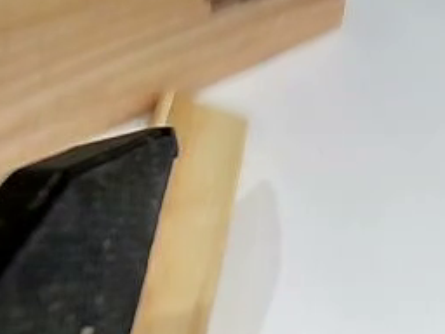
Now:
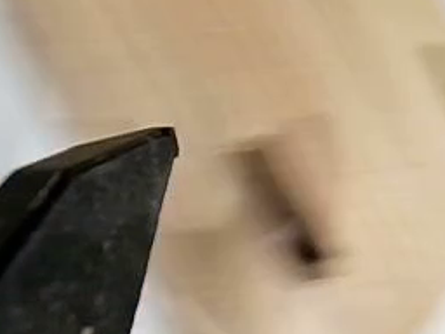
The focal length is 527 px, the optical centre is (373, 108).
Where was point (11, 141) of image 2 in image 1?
hidden
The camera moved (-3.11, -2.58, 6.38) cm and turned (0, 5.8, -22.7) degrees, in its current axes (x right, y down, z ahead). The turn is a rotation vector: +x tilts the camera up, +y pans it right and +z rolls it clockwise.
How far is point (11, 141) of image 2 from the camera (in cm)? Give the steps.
Match in image 1: hidden, so can't triangulate
Depth by eye: about 12.5 cm
